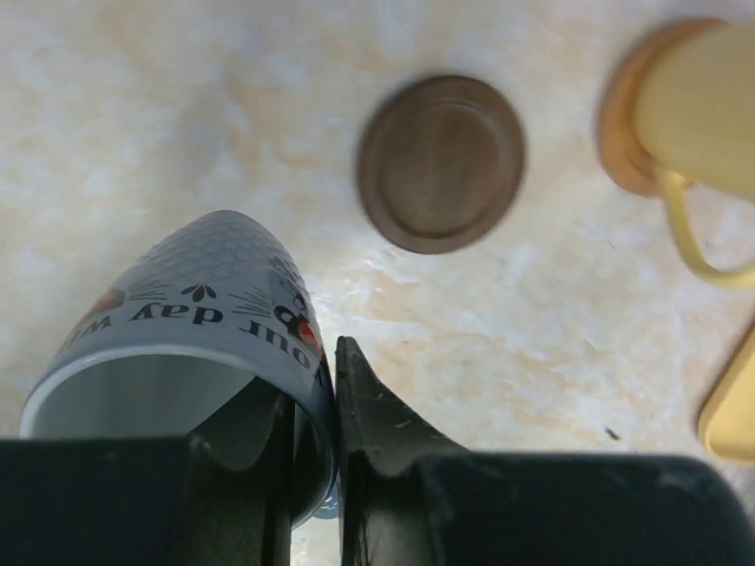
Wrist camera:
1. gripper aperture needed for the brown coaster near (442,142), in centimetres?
9 centimetres
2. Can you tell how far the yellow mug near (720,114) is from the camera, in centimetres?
Estimated at 21 centimetres.
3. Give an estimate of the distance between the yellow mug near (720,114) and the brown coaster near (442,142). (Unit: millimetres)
113 millimetres or so.
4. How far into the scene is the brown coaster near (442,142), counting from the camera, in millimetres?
Looks like 253 millimetres.
